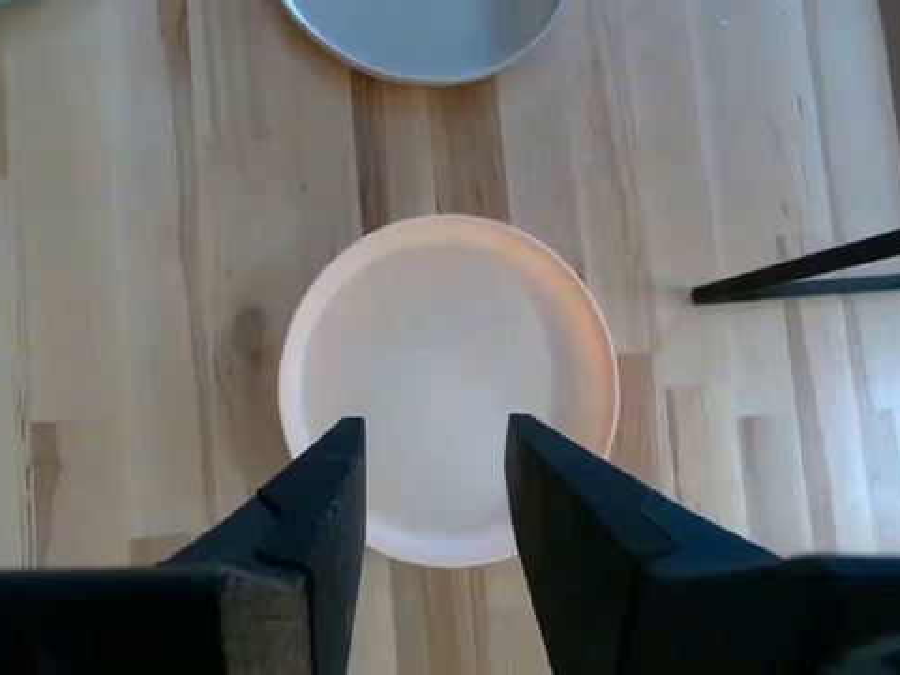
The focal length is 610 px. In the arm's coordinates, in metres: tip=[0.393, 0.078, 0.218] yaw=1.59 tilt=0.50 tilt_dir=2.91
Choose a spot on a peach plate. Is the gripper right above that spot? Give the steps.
Peach plate: pixel (449, 383)
Going straight down, the gripper lands at: (346, 422)
Error right in the picture: about 0.056 m
Error up in the picture: about 0.023 m
Picture right, in the arm's axes = (cos(yaw), sin(yaw)) = (cos(1.59), sin(1.59)) = (-0.019, 1.000)
Picture up, in the arm's axes = (-sin(yaw), cos(yaw)) = (-1.000, -0.019)
Move = error right * picture right + error up * picture up = 0.056 * (-0.019, 1.000) + 0.023 * (-1.000, -0.019) = (-0.024, 0.056) m
New position = tip + move = (0.393, 0.078) + (-0.024, 0.056) = (0.369, 0.134) m
Distance to move = sqrt((-0.024)^2 + 0.056^2) = 0.061 m
Lined up (within 0.02 m)? 0.061 >= 0.02, so no
